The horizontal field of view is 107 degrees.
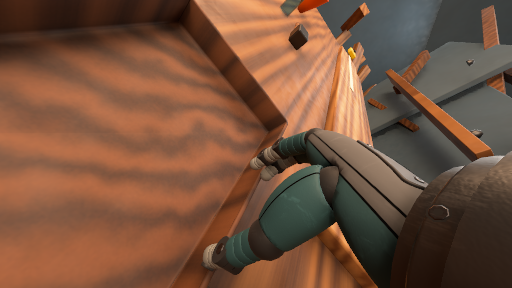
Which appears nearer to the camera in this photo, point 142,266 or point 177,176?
point 142,266

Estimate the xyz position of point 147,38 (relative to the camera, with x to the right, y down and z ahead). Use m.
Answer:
(-0.114, -0.111, 0.203)

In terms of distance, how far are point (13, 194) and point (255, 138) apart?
0.209 metres

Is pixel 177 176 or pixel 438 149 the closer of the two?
pixel 177 176

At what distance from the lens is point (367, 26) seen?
104.48 inches

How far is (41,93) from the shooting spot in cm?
12.4

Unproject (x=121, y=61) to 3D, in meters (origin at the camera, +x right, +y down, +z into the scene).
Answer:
(-0.120, -0.073, 0.172)

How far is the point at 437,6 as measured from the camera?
2322 mm

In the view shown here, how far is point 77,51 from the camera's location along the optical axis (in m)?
0.149

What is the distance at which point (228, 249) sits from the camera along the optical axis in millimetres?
97

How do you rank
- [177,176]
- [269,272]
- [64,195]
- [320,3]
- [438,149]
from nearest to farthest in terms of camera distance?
[64,195], [177,176], [269,272], [320,3], [438,149]

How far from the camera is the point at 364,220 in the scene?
0.055m

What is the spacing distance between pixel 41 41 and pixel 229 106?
0.167 metres

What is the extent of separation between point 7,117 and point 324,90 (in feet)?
2.219

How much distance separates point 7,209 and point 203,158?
0.396ft

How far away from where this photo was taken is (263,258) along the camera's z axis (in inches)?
3.31

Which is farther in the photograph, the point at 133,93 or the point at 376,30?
the point at 376,30

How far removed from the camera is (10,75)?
11.7cm

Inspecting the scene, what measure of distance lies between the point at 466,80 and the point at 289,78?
1.692 m

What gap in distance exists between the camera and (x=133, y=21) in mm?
193

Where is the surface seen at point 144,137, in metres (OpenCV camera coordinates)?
(-0.092, -0.005, 0.159)

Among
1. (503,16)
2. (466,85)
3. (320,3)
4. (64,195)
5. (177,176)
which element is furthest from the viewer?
(503,16)

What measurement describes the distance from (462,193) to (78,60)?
22.0 centimetres
